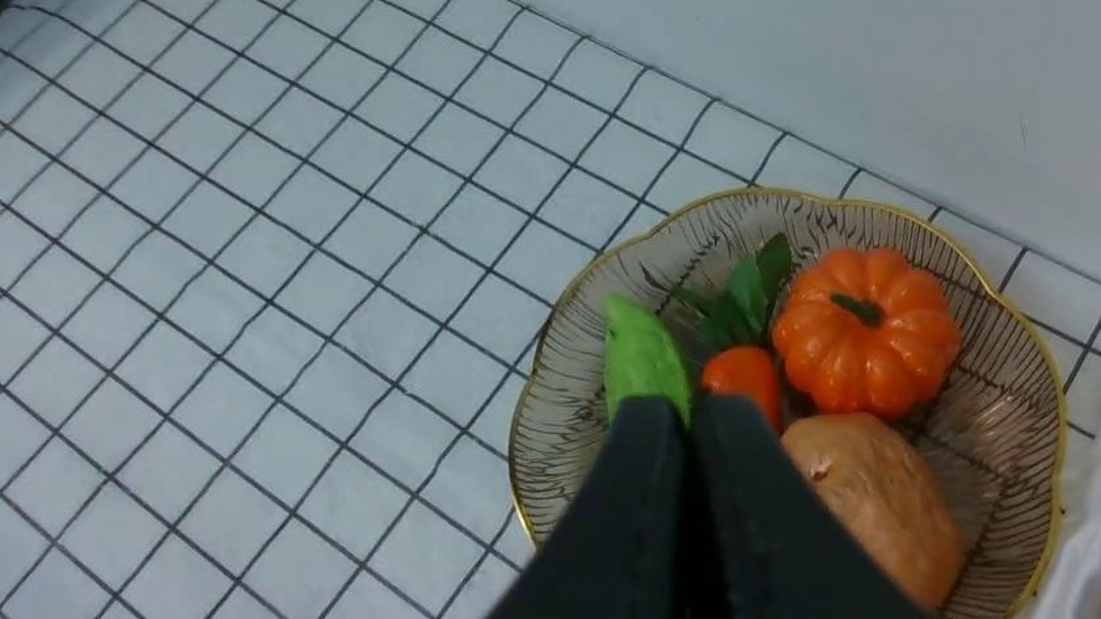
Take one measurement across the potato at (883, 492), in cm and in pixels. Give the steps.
Physical size ~ 8.5 cm
Opposite edges: (818, 416), (957, 578)
Apparent size = sqrt((957 - 818)**2 + (578 - 416)**2) = 213 px
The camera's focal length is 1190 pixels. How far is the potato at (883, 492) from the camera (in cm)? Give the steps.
Distance from the camera = focal length * physical size / apparent size = 1190 * 8.5 / 213 = 47.5 cm
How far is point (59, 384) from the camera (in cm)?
69.3
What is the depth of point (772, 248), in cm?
60.1
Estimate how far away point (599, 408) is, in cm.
58.2
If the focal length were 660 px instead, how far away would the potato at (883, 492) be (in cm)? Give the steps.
Distance from the camera = focal length * physical size / apparent size = 660 * 8.5 / 213 = 26.3 cm
